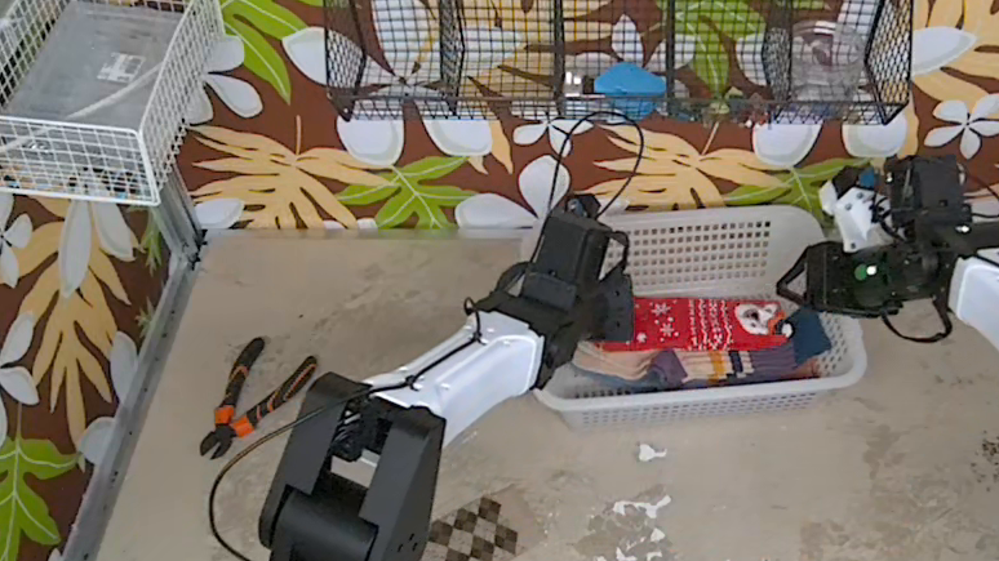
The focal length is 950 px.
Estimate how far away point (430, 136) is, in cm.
114.8
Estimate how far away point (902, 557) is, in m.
0.952
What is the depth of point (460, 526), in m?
0.964
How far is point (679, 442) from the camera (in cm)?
103.4
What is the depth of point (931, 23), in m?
1.025
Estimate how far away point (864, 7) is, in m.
0.970
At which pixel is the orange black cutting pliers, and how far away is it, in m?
(303, 369), 1.074 m
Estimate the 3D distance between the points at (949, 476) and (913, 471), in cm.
3.8
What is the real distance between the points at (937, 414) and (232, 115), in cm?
89.0
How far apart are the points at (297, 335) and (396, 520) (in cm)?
60.1
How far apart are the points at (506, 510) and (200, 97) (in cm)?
59.6
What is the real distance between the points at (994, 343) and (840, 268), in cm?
22.6
